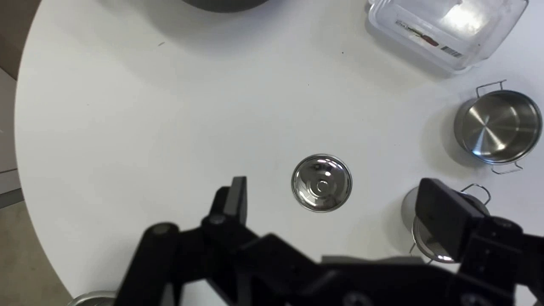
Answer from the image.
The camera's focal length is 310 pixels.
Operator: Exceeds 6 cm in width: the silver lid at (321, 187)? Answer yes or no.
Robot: Yes
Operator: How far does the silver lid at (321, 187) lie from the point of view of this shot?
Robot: 0.494 m
